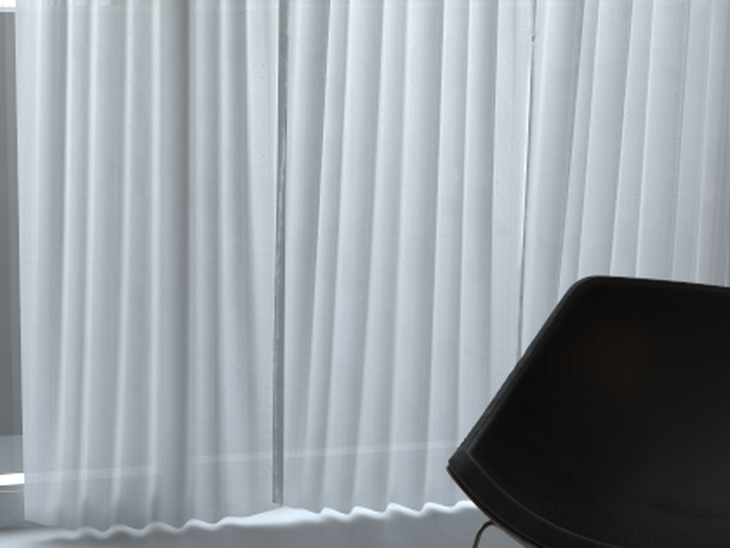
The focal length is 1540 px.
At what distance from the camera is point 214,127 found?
137 inches

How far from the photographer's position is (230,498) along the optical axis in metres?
3.73

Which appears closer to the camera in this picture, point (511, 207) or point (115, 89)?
point (115, 89)

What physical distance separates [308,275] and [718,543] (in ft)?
3.67

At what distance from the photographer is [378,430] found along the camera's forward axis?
378 cm

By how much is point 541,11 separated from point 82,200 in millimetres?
1168

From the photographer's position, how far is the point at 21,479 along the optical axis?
364 centimetres

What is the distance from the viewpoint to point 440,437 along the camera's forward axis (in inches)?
152

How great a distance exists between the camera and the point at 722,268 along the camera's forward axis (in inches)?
155

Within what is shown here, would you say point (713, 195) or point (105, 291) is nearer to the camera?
point (105, 291)

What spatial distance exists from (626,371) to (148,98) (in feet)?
3.91

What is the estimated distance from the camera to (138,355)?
11.6ft

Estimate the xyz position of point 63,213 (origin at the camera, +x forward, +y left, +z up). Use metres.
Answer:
(3.41, 0.68, 0.14)

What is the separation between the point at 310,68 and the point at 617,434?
3.47 feet

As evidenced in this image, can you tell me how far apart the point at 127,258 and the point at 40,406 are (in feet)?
1.31

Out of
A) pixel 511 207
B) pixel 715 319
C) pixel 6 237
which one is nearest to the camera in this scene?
pixel 715 319

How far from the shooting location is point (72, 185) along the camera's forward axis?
3448 mm

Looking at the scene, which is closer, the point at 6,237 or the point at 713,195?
the point at 6,237

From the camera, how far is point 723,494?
3.13 m

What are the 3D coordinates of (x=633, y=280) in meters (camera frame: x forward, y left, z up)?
(3.34, -0.56, -0.01)

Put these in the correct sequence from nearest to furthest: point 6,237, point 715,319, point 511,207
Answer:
point 715,319 < point 6,237 < point 511,207

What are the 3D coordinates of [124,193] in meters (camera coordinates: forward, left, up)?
(3.47, 0.55, 0.18)

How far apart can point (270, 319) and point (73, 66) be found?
29.8 inches
